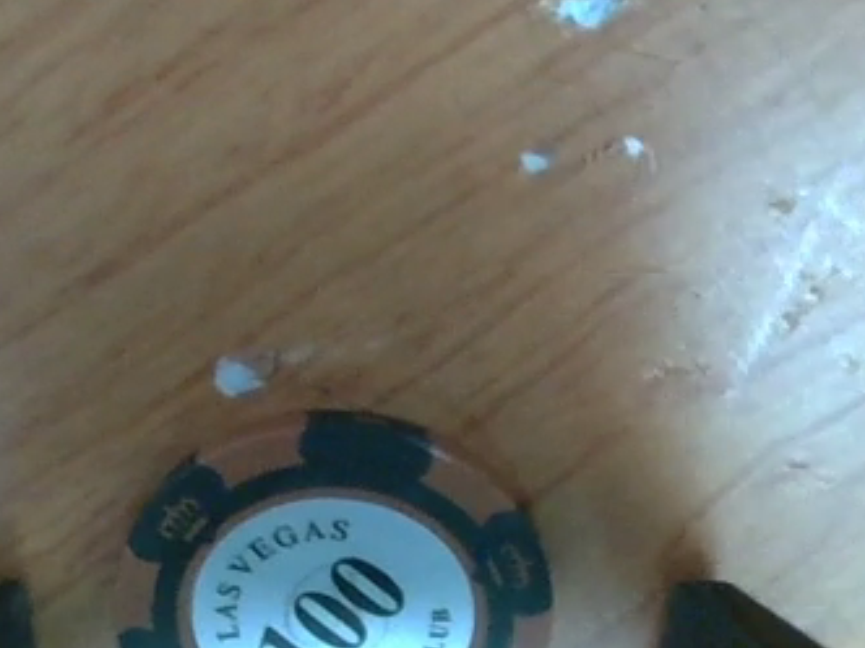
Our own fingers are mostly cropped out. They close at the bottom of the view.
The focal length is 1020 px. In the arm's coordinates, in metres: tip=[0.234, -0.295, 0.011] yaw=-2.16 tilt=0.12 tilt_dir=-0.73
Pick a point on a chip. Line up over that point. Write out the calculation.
Chip: at (337, 597)
Going straight down, the gripper lands at: (349, 645)
Error right in the picture ≈ -0.001 m
Error up in the picture ≈ 0.007 m
Picture right, in the arm's axes = (cos(yaw), sin(yaw)) = (cos(-2.16), sin(-2.16)) = (-0.556, -0.831)
Picture up, in the arm's axes = (-sin(yaw), cos(yaw)) = (0.831, -0.556)
Move = error right * picture right + error up * picture up = -0.001 * (-0.556, -0.831) + 0.007 * (0.831, -0.556) = (0.006, -0.003) m
Goal = tip + move = (0.234, -0.295) + (0.006, -0.003) = (0.240, -0.298) m
Distance to move = sqrt(0.006^2 + (-0.003)^2) = 0.007 m
Lined up to begin with (within 0.02 m)? 0.007 < 0.02, so yes
